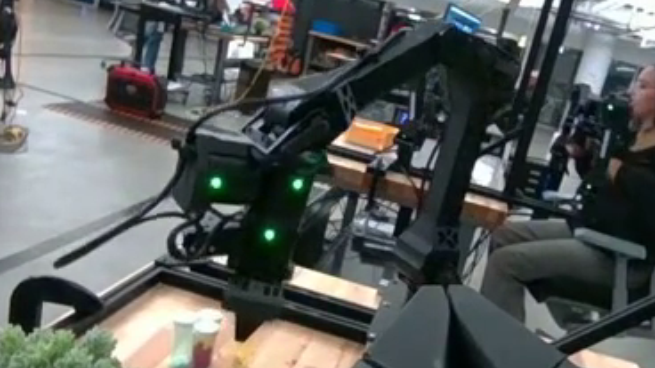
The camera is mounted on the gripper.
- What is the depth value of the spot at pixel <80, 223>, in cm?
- 299.1cm
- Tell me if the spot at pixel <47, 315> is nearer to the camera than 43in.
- Yes
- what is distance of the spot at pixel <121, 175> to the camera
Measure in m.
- 3.816m
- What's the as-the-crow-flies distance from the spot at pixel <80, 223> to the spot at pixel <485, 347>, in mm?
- 3162mm
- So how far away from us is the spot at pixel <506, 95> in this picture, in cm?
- 62.0cm
